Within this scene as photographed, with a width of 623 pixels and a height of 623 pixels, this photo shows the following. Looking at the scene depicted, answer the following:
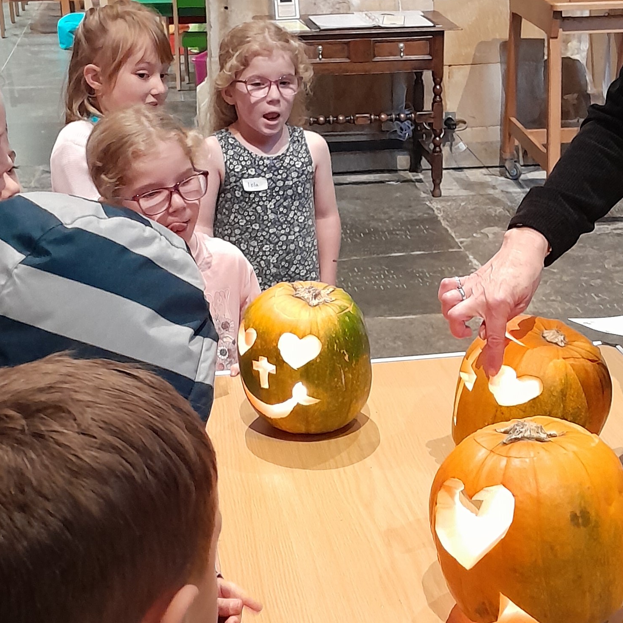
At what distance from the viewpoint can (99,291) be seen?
121 cm

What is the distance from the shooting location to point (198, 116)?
771 centimetres

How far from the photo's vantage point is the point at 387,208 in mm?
6672

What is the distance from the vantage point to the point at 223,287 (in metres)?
2.90

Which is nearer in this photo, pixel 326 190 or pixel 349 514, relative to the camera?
pixel 349 514

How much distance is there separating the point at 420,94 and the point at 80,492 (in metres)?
6.28

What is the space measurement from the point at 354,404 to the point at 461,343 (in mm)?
2526

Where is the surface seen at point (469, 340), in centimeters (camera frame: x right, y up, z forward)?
(55, -10, 415)

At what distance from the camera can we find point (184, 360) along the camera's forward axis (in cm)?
123

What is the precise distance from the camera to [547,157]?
6.61m

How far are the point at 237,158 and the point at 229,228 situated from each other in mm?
203

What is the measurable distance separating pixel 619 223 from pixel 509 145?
121cm

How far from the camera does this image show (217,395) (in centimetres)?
216

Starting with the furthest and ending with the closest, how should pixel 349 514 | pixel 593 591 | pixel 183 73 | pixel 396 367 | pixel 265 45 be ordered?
1. pixel 183 73
2. pixel 265 45
3. pixel 396 367
4. pixel 349 514
5. pixel 593 591

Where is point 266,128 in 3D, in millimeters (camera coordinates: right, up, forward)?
(-129, 528, 3486)

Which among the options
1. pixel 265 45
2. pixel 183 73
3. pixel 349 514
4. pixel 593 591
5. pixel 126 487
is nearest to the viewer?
pixel 126 487

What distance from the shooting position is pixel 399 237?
6158mm

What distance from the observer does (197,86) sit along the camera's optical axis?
8553 millimetres

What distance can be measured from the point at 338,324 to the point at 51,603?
106cm

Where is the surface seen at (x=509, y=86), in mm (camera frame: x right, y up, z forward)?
(1196, 1356, 7192)

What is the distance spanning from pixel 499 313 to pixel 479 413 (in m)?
0.15

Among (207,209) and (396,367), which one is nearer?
(396,367)

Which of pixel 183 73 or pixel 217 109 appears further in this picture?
pixel 183 73
